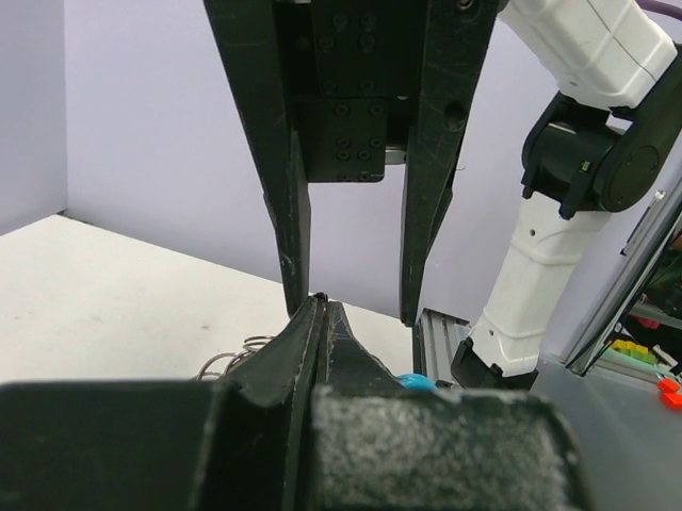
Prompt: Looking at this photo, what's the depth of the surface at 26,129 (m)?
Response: Around 0.68 m.

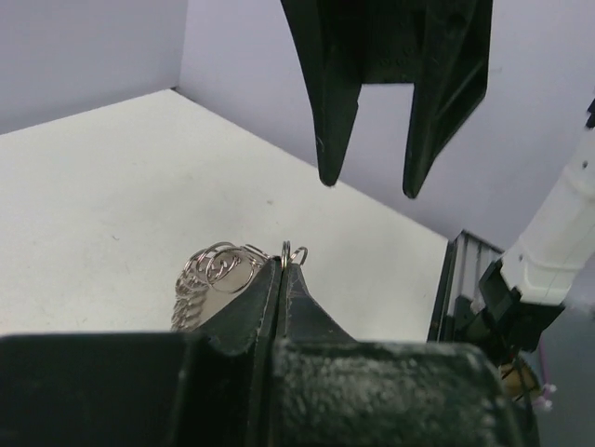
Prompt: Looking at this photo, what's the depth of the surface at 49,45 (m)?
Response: Around 0.56 m.

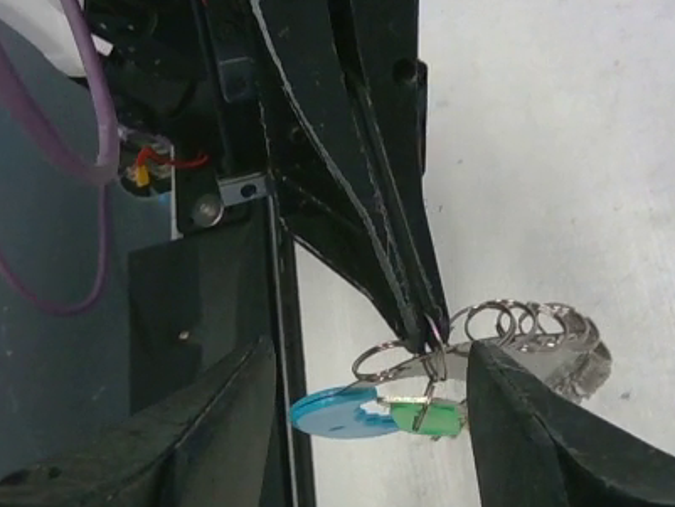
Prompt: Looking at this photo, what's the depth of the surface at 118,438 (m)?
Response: Around 0.09 m.

